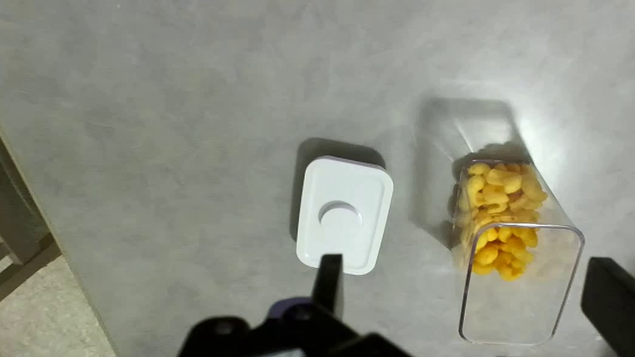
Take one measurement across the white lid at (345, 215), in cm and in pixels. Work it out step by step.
Real size ≈ 10.7 cm
Endpoints: (300, 207), (385, 223)
Size in pixels = √((385 − 300)² + (223 − 207)²) = 86 px
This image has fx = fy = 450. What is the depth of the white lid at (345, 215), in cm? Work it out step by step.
Distance = focal length × real size ÷ size in pixels = 450 × 10.7 ÷ 86 = 56.0 cm
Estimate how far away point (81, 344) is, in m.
1.85
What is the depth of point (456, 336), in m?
0.70
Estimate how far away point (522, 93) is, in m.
0.49
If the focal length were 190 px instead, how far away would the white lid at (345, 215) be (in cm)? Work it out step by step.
Distance = focal length × real size ÷ size in pixels = 190 × 10.7 ÷ 86 = 23.6 cm
